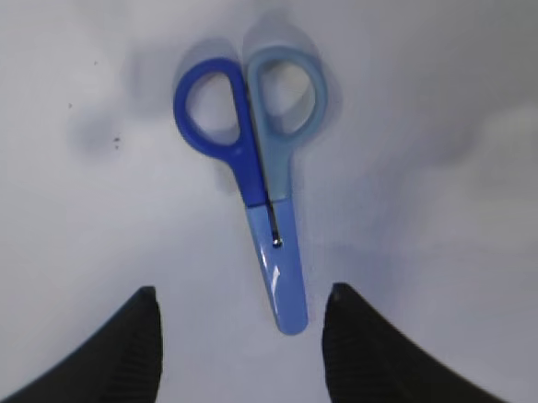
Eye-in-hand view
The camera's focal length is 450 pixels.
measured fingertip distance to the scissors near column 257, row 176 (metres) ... 0.058
